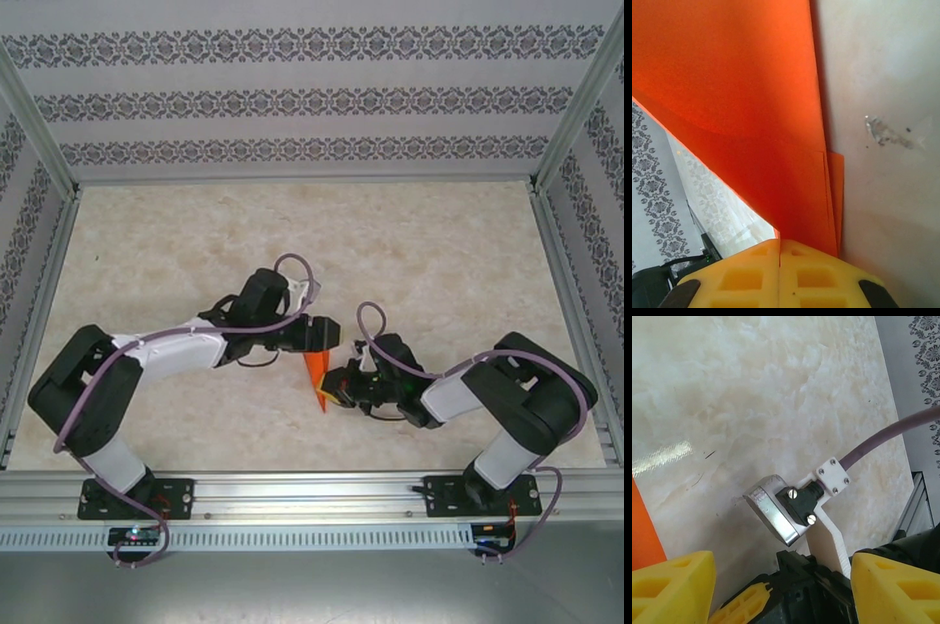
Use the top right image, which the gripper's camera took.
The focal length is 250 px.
1. How far is it from the paper plane at <735, 96> over to the small scuff at <888, 131> in inches? Leave out the unit.
1.9
2. Tell me the distance from the viewpoint to the paper plane at <735, 96>. Measure in inches. Leave out the unit.
3.2
3. Depth estimate for the small scuff at <888, 131>, please. Measure in inches. Leave out the unit.
2.2
4. What's the as-the-crow-flies distance from the point at <741, 83> to the point at <786, 172> in inches? Leave out the unit.
1.3
5. between the point at <786, 172> and the point at <652, 289> which is further from camera
point at <652, 289>
6. Range to the point at <818, 192> in inches? Leave out the unit.
3.1
7. Could you estimate how far the point at <633, 265> is from the camera in inches? Leave out the unit.
24.5
